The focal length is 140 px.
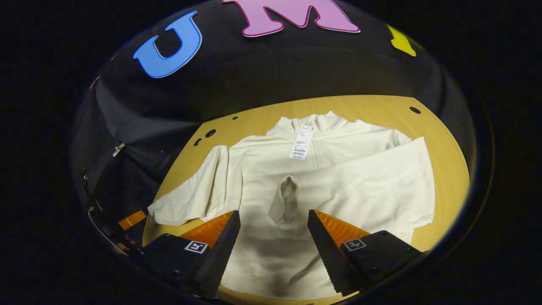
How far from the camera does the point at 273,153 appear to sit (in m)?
0.313

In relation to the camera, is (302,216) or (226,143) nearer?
(302,216)

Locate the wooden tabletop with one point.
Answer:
(440, 127)

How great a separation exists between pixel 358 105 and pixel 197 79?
59.9 cm

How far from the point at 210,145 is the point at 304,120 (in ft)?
1.097

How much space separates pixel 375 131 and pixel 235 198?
0.370 m

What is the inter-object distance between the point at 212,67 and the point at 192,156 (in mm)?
379

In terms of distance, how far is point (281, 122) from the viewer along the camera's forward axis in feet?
1.291

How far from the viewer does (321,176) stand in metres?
0.228

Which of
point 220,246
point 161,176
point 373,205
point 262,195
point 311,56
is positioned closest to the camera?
point 220,246

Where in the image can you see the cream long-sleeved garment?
(322, 169)

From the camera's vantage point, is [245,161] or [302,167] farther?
[245,161]

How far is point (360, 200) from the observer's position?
0.170 m

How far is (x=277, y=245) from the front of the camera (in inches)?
6.53

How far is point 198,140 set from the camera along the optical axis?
0.519m

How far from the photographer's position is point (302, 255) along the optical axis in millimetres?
144

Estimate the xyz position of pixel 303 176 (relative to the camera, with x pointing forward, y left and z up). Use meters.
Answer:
(0.245, -0.059, -0.042)

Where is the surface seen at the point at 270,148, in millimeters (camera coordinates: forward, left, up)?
(325, 3, 19)

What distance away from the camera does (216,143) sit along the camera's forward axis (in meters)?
0.451
